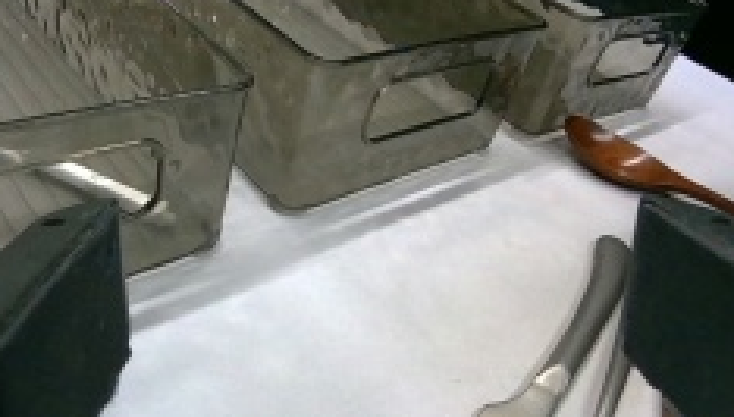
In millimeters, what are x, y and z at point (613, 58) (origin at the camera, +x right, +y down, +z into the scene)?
(144, -89, 406)

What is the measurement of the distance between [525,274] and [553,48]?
13.7cm

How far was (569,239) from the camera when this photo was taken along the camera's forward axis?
13.35 inches

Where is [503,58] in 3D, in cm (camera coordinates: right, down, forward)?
(6.5, -7.3, 33.0)

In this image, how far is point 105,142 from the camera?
0.197 m

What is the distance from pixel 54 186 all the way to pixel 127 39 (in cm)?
7.1

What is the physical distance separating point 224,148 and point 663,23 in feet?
0.996

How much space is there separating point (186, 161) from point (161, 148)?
1.3 cm

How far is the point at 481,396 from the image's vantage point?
0.248m

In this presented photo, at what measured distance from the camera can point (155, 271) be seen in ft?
0.829

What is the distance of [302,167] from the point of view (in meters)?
0.283

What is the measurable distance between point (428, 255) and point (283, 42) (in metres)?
0.111

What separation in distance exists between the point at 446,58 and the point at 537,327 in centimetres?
12.0

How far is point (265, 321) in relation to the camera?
248 mm

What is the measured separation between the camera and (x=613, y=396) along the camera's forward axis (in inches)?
10.32

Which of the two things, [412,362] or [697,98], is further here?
[697,98]

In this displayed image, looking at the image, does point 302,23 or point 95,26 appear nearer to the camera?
point 95,26

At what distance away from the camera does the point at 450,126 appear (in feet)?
1.115

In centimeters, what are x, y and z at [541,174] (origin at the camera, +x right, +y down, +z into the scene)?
(9.6, -1.9, 38.3)

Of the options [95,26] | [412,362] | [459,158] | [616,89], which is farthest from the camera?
[616,89]

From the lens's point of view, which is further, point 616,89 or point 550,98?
point 616,89

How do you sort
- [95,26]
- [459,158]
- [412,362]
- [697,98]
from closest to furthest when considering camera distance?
[412,362] → [95,26] → [459,158] → [697,98]

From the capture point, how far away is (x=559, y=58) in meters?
0.376
